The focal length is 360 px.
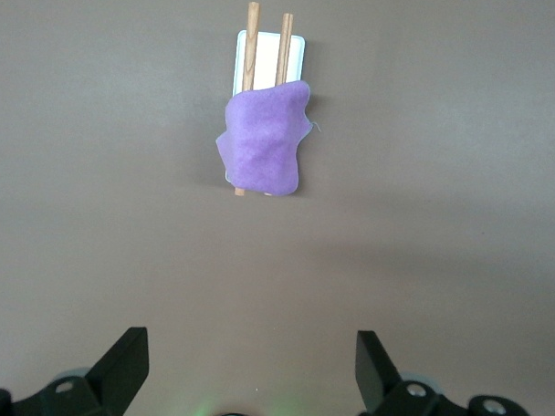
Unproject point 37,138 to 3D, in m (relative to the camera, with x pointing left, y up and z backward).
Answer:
(0.412, 0.120, -0.604)

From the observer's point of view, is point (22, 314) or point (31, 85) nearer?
point (31, 85)

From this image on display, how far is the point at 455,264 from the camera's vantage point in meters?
0.618

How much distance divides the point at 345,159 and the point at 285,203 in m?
0.126

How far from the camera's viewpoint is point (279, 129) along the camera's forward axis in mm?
478

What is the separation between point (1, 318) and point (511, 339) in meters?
0.959

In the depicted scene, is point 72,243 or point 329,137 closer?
point 329,137

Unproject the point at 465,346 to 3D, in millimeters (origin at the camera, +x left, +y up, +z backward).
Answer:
(-348, -256, -644)

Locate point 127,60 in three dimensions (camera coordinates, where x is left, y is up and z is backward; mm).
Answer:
(245, 241, -578)

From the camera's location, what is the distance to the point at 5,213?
2.062 feet

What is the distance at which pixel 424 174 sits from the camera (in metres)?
0.594

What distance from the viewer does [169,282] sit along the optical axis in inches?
25.28

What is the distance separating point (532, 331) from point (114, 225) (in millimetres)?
779

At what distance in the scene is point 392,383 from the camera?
11.3 centimetres

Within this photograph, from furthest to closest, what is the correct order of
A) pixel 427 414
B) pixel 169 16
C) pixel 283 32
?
pixel 169 16 > pixel 283 32 > pixel 427 414

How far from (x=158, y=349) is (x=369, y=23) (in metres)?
0.681

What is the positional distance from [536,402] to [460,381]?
0.486 ft

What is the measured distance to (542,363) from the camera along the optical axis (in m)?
0.644

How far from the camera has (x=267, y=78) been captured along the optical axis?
0.575m

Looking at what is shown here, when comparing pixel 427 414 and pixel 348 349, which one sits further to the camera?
pixel 348 349

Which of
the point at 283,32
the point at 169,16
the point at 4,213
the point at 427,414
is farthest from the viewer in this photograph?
the point at 4,213

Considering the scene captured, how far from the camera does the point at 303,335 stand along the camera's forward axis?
2.136 feet

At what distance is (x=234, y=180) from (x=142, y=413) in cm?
54.1
